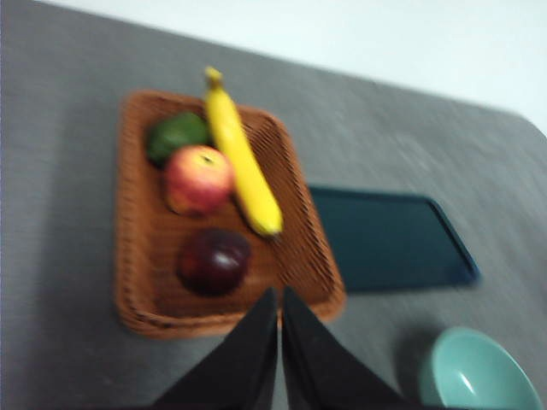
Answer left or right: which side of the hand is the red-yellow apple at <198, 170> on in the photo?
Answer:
left
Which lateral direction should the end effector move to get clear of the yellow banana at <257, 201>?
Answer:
right
